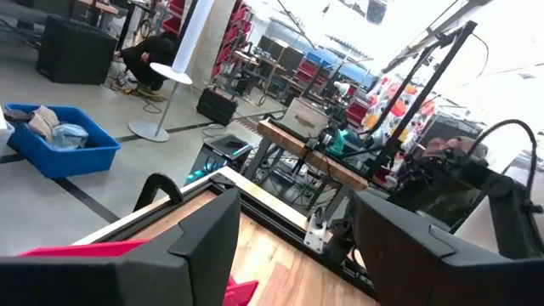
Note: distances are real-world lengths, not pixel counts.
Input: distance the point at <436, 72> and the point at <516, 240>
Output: Best guess: 140 cm.
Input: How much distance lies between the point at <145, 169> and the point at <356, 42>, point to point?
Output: About 417 cm apart.
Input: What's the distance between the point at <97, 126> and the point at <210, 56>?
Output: Just about 259 cm.
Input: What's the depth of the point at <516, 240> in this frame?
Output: Somewhere near 37 cm.
